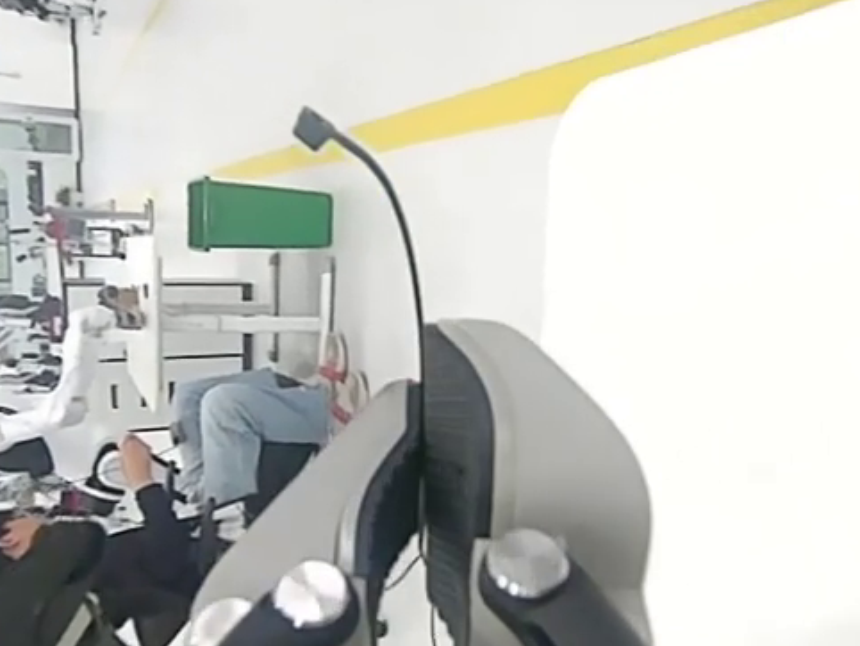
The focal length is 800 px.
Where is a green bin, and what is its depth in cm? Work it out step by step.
Location: (225, 215)
Endpoints: (190, 214), (330, 214)
Size in the image = 330 - 190 = 140 px
True size: about 47.8 cm
Depth = focal length * true size / size in the image = 800 * 47.8 / 140 = 273.1 cm
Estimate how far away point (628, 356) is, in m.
0.47
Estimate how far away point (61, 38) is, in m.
6.19
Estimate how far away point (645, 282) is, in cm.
46.0
